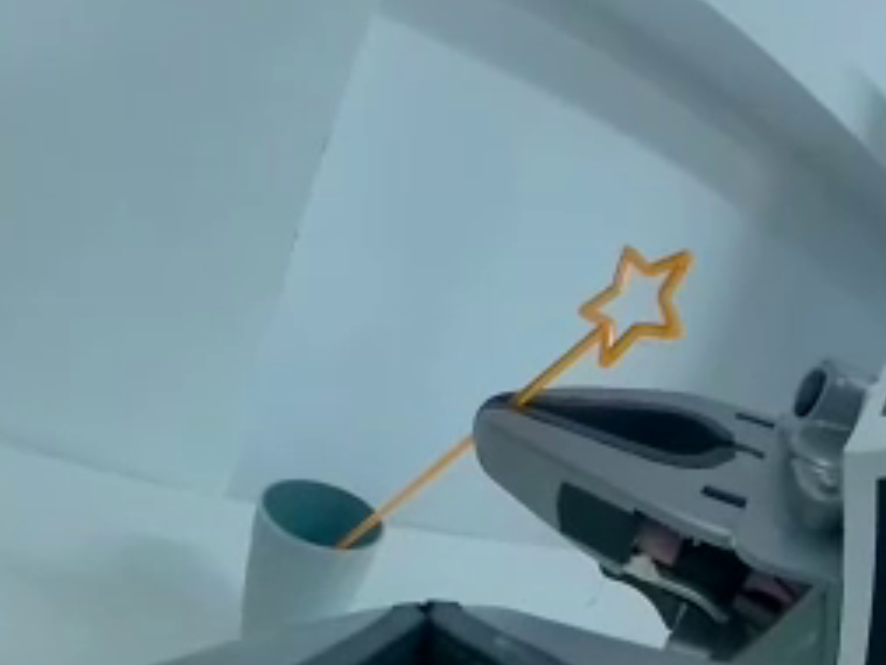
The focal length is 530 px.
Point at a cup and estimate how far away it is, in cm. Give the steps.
Position in the image: (302, 575)
Endpoints: (249, 551), (366, 570)
Size in the image = sqrt((366 - 249)^2 + (570 - 551)^2) = 119 px
Actual size ≈ 6.8 cm
Depth = focal length * actual size / size in the image = 530 * 6.8 / 119 = 30.3 cm
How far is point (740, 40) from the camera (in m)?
0.554
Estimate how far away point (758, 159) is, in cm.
76.0
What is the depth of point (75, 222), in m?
0.400
